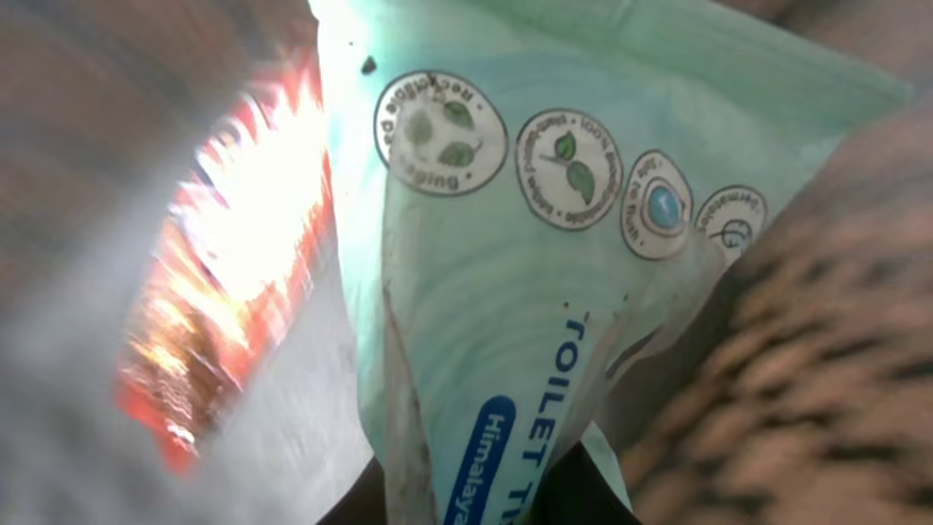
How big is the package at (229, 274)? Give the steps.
Real size ≈ 18.6 cm
Edge pixels: (165, 455), (311, 48)
Size in pixels = sqrt((311 - 165)^2 + (455 - 48)^2) = 432 px
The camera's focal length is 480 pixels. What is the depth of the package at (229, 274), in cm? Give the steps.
Depth = focal length * real size / size in pixels = 480 * 18.6 / 432 = 20.7 cm
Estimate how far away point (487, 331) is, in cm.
6.6
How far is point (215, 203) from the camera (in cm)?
19.7
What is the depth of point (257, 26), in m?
0.180
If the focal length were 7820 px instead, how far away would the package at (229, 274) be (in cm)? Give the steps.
Depth = focal length * real size / size in pixels = 7820 * 18.6 / 432 = 336.7 cm
